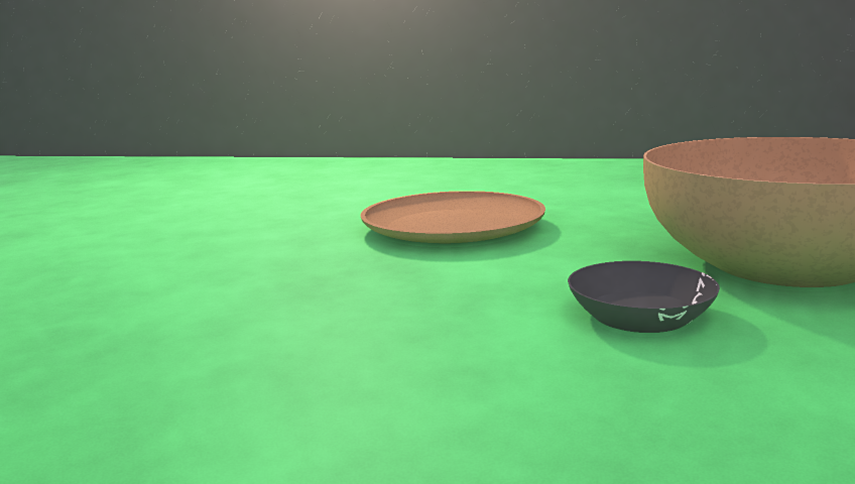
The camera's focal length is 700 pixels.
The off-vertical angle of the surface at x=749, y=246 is 30°.
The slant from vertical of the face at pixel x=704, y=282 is 26°.
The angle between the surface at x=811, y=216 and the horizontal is 83°.
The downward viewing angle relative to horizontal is 16°.
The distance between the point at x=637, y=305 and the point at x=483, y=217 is 22 centimetres.
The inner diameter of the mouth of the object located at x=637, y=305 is 7 centimetres.
